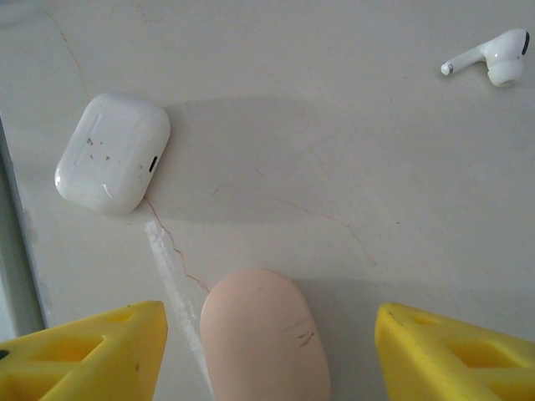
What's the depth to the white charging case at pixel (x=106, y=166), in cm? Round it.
15 centimeters
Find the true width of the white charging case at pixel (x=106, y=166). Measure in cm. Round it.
4 centimeters
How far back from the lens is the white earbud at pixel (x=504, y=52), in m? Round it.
0.14 meters
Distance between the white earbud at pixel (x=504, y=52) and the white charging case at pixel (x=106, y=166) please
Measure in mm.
180 millimeters
